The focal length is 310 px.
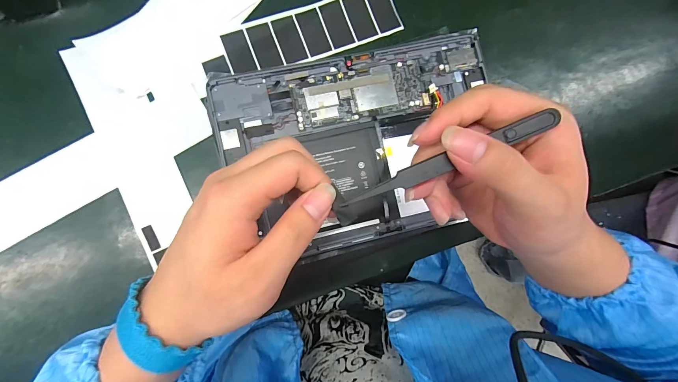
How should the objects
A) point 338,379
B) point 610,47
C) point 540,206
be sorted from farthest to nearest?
point 610,47
point 338,379
point 540,206

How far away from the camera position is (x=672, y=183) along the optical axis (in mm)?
498

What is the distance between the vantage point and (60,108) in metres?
0.296

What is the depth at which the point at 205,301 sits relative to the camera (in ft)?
0.485

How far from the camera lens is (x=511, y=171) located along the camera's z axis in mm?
137

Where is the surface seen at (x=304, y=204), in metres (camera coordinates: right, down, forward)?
(-0.018, 0.007, 0.162)

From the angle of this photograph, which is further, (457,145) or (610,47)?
(610,47)

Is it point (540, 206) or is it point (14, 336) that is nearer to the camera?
point (540, 206)

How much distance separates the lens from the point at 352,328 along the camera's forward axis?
0.322 m

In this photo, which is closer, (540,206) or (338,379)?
(540,206)

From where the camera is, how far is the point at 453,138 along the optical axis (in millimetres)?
146

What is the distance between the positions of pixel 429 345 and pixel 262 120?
0.782ft

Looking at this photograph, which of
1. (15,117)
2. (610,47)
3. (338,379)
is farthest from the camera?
(610,47)

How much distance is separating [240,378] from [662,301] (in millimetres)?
306

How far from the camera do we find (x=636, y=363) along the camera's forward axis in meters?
0.236

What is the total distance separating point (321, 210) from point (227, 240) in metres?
0.049

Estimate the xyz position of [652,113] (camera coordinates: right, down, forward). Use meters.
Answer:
(0.359, -0.089, 0.352)

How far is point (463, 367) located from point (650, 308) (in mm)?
124

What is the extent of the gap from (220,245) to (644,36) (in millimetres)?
497

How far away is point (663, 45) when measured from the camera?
35.4 cm

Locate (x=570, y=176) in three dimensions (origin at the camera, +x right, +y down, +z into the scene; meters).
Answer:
(0.114, -0.007, 0.151)

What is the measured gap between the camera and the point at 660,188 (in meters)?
0.517

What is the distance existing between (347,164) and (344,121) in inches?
1.57
